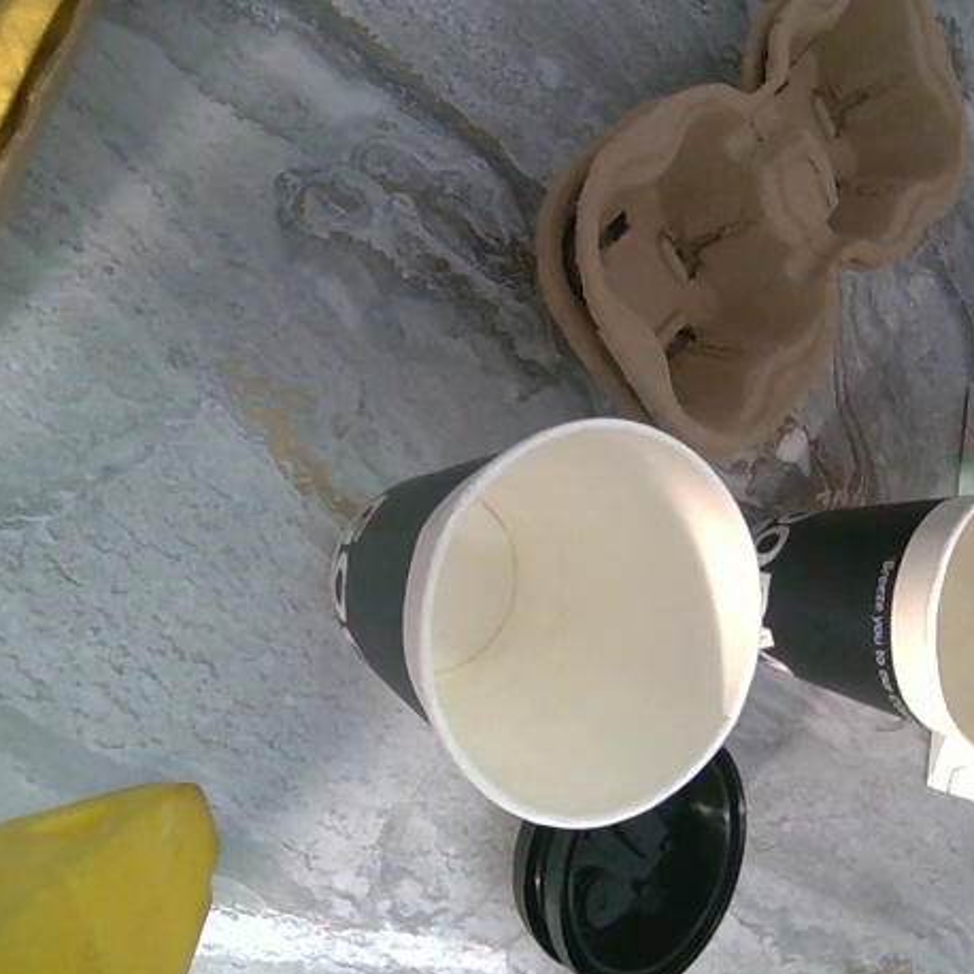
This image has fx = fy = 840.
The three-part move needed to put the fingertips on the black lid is 0.1 centimetres right, 18.1 centimetres down and 13.8 centimetres forward.
